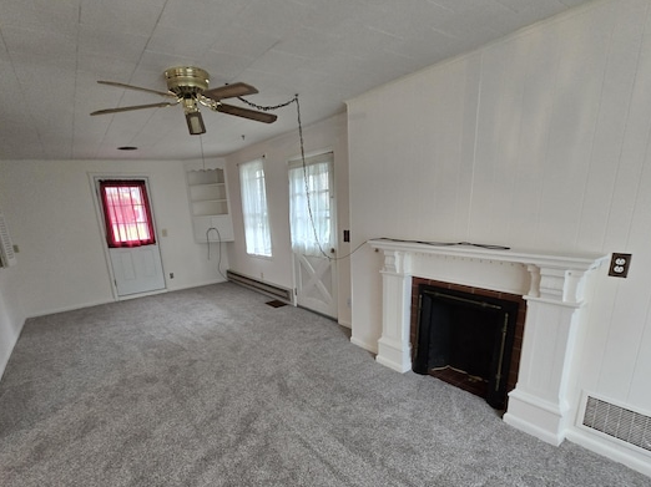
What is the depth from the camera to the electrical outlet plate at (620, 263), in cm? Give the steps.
Edges: (621, 252), (617, 277)
True size across the line of sight ≈ 13.1 cm
Size in pixels = sqrt((621 - 617)^2 + (277 - 252)^2) = 25 px
Focal length ≈ 340 px
Distance = focal length * true size / size in pixels = 340 * 13.1 / 25 = 178.2 cm
